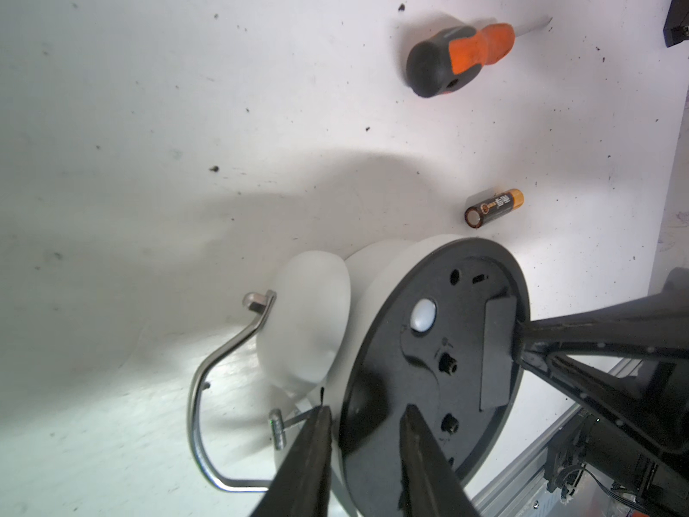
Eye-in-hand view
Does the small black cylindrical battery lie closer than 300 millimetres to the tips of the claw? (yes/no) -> yes
